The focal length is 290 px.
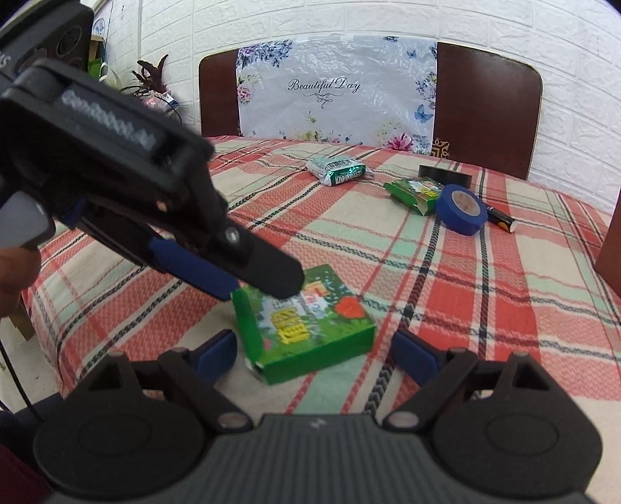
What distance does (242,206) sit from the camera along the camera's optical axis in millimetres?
300

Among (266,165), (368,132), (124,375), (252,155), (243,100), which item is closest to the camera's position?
(124,375)

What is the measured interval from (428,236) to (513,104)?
39.4cm

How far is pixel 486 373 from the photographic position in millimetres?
80

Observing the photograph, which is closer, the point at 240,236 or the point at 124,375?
the point at 124,375

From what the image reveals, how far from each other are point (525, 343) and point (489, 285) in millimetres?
60

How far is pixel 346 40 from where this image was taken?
452 mm

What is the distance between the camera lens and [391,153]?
1.578 feet

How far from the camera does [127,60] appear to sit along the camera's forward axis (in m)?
0.721

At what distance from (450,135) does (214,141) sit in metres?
0.536

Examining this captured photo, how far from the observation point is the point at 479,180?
0.385m

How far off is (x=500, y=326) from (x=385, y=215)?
0.165 m

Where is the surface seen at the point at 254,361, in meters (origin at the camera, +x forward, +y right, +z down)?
(0.110, -0.026, 0.038)

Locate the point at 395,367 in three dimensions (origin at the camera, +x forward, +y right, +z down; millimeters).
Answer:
(137, 39, 51)

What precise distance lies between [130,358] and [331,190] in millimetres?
277

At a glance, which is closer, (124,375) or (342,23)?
(124,375)

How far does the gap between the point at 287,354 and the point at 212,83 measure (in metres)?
0.808

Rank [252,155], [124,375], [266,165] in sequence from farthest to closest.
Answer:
[252,155] > [266,165] > [124,375]

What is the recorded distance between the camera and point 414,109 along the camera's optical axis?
0.477 metres

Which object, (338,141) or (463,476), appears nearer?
(463,476)

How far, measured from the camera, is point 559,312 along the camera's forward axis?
0.160 metres

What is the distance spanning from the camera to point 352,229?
25.8cm

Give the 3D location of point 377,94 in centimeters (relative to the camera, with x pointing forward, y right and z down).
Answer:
(49.2, 11.7, -34.5)
